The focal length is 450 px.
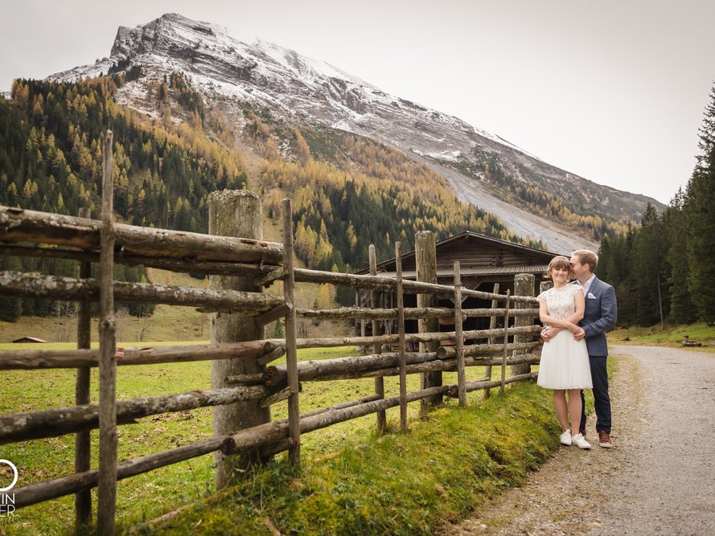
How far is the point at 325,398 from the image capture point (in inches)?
495

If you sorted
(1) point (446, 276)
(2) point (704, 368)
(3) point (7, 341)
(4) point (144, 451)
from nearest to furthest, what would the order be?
(4) point (144, 451) < (2) point (704, 368) < (1) point (446, 276) < (3) point (7, 341)

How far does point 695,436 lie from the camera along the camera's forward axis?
6689 millimetres

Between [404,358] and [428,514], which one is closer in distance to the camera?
[428,514]

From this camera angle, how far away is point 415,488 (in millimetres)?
4167

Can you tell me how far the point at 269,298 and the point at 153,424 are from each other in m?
7.49

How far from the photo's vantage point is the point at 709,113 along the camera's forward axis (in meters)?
31.0

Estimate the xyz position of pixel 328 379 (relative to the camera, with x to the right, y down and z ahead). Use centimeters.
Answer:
(-32, 123, 494)

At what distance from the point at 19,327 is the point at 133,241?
69.2m

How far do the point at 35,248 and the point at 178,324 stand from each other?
77.7 m

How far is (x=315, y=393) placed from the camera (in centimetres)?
1348

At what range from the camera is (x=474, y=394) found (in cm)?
1109

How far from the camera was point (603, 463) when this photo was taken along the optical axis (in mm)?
5578

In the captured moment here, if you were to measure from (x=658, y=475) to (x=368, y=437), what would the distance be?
326 cm

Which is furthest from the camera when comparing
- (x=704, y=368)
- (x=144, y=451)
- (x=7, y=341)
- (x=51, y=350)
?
(x=7, y=341)

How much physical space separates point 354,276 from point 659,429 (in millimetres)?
5693

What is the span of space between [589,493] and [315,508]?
2.93 meters

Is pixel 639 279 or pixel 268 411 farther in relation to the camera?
pixel 639 279

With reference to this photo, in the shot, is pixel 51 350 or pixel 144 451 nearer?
pixel 51 350

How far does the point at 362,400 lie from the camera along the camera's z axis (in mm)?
5502

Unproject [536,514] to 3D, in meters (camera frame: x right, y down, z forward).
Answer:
(1.65, 2.28, 4.19)

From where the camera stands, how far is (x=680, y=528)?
12.3 ft

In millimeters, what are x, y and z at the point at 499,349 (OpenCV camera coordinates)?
(2709, 1551, 8631)
